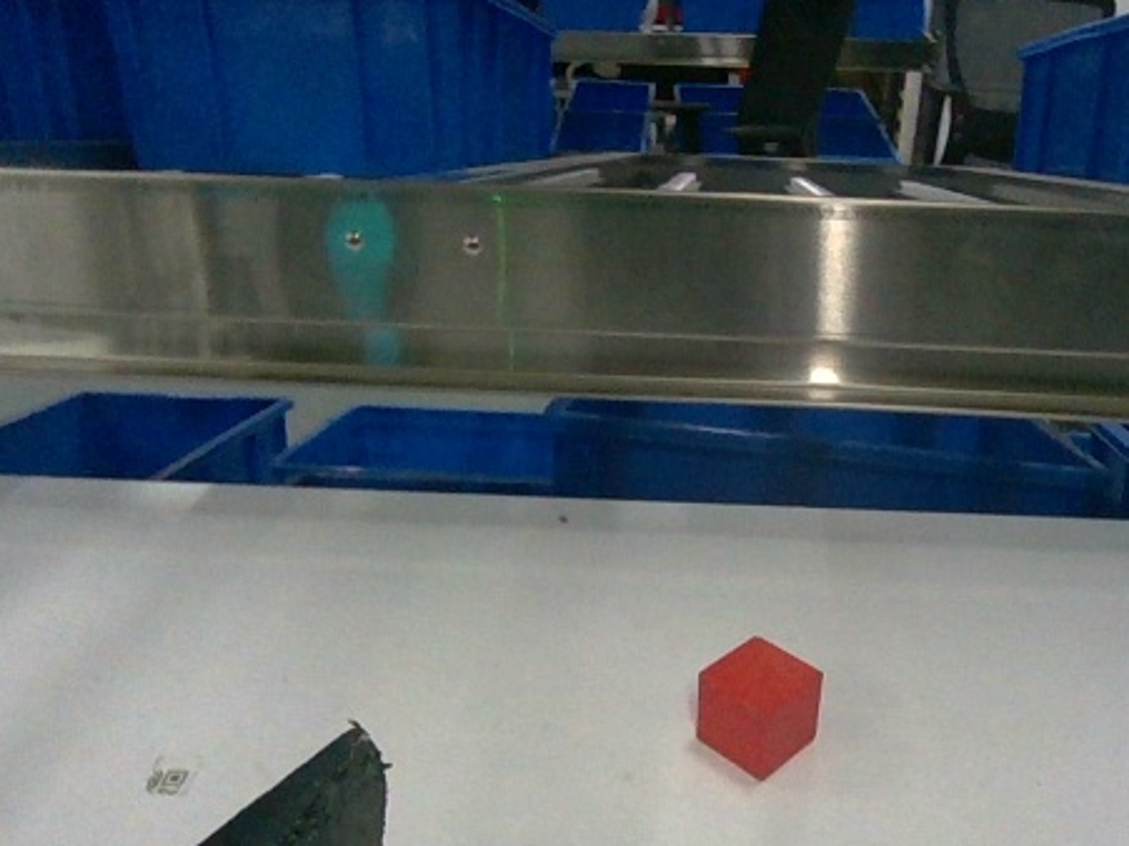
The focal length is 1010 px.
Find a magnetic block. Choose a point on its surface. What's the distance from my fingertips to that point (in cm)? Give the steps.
Where the fingertips would meet: pixel (801, 774), depth ~ 10.1 cm
Magnetic block: pixel (759, 704), depth ~ 38.1 cm
Forward = object depth - fingertip depth = 38.1 - 10.1 = 28.0 cm
Right of the fingertips ~ 0.9 cm
Down from the fingertips ~ 3.7 cm
Straight-line distance = sqrt(forward**2 + right**2 + down**2) = sqrt(28.0**2 + 0.9**2 + 3.7**2) = 28.3 cm
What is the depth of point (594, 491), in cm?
86.0
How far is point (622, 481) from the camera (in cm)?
86.2
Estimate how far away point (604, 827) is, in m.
0.369
